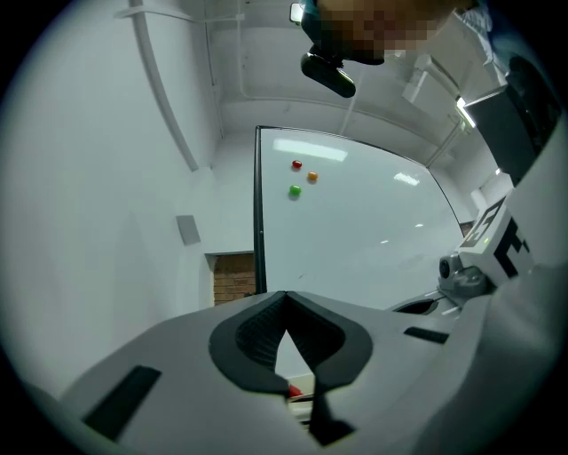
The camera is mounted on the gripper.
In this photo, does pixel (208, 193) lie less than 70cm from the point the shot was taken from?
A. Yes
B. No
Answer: B.
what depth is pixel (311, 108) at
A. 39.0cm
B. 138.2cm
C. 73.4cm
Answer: B.
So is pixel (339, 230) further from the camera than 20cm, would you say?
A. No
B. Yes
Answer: B.
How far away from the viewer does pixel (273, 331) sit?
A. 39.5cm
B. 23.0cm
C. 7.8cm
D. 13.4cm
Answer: C.
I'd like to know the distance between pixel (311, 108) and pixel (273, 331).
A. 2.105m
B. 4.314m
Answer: A.
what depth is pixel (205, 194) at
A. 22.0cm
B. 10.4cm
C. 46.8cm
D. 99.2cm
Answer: D.
